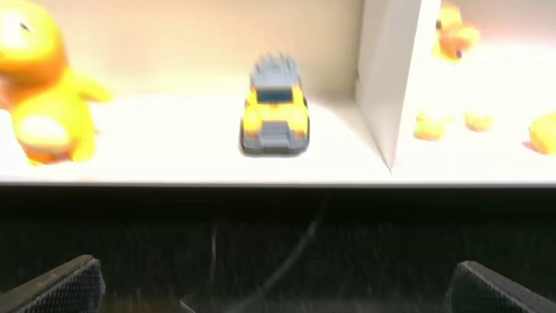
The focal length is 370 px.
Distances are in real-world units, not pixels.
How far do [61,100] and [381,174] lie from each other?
0.274m

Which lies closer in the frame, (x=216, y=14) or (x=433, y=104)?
(x=433, y=104)

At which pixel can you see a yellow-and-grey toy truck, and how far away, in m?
[275,118], 0.314 m

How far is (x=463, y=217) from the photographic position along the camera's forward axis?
0.417m

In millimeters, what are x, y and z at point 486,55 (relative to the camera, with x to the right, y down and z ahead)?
(240, -116, 440)

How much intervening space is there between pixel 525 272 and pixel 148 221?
0.378 m

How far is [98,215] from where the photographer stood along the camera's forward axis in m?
0.408

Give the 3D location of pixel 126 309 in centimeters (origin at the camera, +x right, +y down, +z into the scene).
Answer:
(-12.9, 13.0, 29.4)

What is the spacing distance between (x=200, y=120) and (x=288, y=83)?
123 millimetres

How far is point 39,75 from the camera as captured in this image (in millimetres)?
273

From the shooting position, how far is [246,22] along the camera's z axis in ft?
1.441

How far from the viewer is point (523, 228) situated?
15.76 inches

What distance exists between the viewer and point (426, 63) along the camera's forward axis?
27.8 cm

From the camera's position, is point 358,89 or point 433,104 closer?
point 433,104

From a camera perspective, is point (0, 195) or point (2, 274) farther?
point (0, 195)

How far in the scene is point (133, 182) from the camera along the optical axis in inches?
12.01

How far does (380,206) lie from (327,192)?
65mm

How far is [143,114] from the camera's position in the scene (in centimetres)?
41.6
